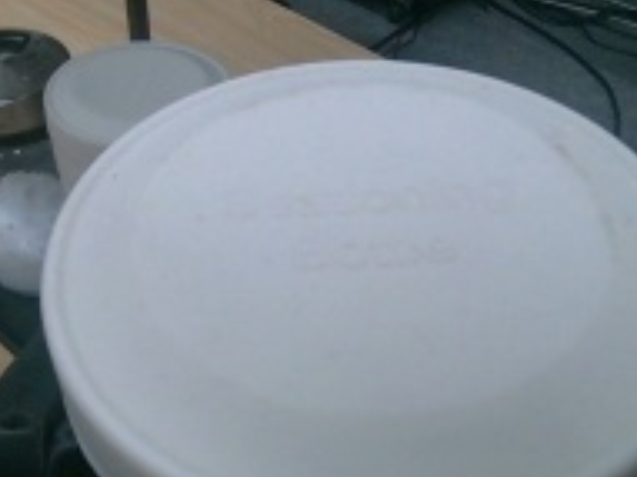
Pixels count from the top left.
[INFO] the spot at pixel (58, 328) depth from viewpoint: 0.058 meters
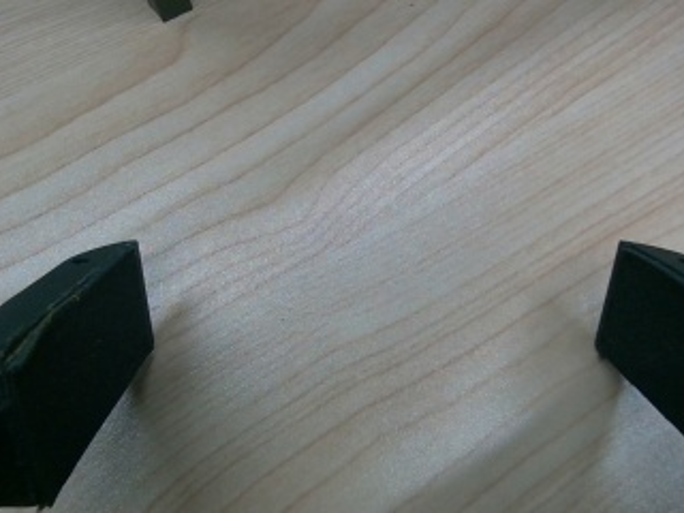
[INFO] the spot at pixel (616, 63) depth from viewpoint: 0.176 meters
